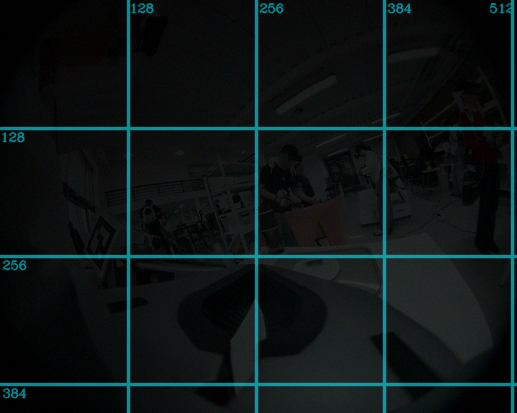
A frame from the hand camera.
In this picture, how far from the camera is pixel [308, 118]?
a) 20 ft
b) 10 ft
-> b
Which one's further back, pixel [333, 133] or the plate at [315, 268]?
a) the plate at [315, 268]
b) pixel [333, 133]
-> b
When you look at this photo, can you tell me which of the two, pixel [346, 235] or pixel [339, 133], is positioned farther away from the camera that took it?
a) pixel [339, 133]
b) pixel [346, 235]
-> a
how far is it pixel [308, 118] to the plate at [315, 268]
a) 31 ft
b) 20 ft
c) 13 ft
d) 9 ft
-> c
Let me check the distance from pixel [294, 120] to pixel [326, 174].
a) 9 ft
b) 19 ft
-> a
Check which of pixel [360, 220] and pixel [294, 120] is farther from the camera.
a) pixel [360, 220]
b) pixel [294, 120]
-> b
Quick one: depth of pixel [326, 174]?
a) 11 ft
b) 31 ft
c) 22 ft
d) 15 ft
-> d
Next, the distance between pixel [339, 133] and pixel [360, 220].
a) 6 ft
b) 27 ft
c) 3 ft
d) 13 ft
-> d
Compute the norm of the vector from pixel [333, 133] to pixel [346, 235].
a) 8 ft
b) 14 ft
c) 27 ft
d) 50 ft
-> b
